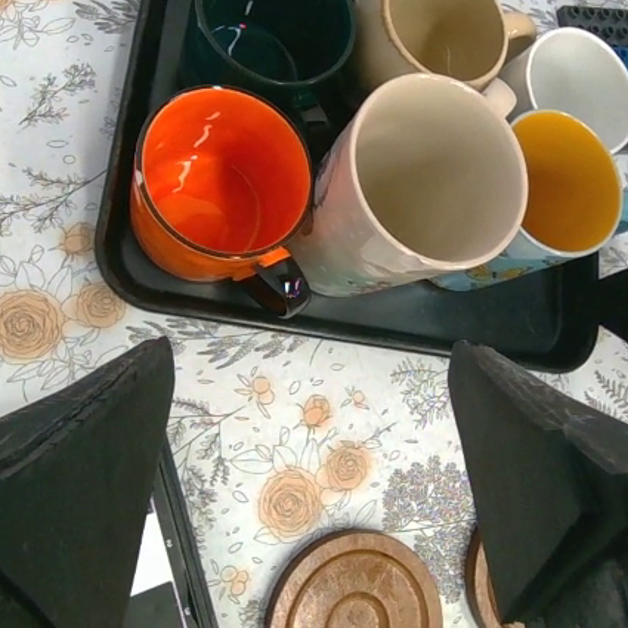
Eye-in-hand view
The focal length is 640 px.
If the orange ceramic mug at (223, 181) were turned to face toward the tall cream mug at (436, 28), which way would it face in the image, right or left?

right

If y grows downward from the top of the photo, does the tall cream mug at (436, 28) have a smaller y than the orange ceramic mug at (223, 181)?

yes

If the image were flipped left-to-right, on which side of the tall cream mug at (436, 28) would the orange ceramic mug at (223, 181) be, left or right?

right

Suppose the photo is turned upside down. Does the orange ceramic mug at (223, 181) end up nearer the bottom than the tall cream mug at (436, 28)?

no

